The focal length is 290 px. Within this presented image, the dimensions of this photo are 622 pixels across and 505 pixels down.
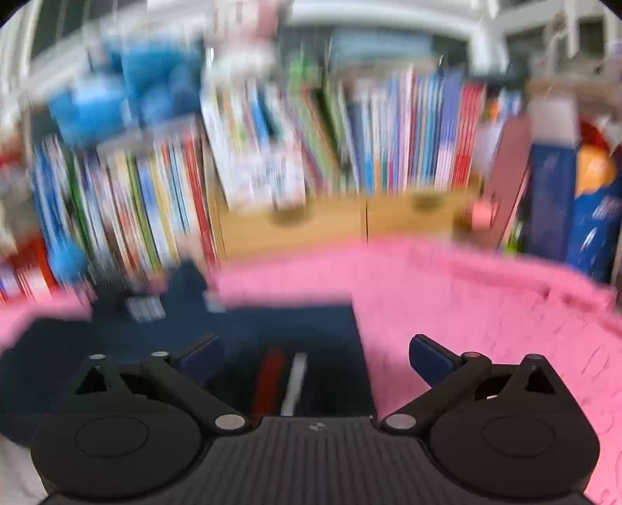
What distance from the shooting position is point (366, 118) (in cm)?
43.3

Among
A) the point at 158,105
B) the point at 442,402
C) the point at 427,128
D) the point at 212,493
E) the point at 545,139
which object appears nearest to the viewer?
the point at 212,493

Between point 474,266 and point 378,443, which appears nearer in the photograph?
point 378,443

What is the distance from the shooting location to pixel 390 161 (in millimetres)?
464

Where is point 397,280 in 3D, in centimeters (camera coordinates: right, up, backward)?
(10.0, -1.7, -35.8)

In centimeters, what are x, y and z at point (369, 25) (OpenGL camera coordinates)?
(11.9, 56.3, -49.9)

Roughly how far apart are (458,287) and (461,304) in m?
0.038

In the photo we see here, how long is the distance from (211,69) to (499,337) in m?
0.576

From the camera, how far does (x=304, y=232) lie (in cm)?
46.6

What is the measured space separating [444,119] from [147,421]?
22.96 inches

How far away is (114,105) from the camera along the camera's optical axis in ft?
1.170

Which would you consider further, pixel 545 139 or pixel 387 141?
pixel 387 141

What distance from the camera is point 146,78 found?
14.16 inches

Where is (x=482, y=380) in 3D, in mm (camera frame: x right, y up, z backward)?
(49, -33, -72)

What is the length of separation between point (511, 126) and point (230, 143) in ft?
1.565

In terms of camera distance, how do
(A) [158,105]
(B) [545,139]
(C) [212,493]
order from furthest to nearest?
(A) [158,105] → (B) [545,139] → (C) [212,493]

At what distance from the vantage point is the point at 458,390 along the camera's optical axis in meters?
0.067

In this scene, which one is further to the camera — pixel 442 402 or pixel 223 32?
pixel 223 32

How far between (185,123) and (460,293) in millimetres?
465

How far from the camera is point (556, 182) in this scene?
0.268m

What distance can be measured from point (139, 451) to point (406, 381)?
0.206m

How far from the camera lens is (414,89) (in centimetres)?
43.0

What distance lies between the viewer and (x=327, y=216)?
0.464 meters
